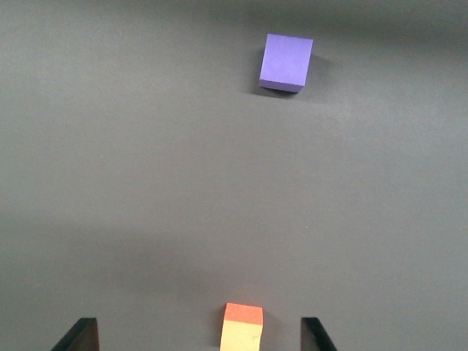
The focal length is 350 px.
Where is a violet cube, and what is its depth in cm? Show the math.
Position in the image: (286, 61)
Endpoints: (280, 91), (290, 37)
Span in the image = sqrt((290 - 280)^2 + (91 - 37)^2) = 55 px
True span: about 7.1 cm
Distance from the camera = focal length * true span / span in the image = 350 * 7.1 / 55 = 45.2 cm
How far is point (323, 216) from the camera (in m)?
0.538
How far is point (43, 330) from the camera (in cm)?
62.5
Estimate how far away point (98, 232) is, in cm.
58.5
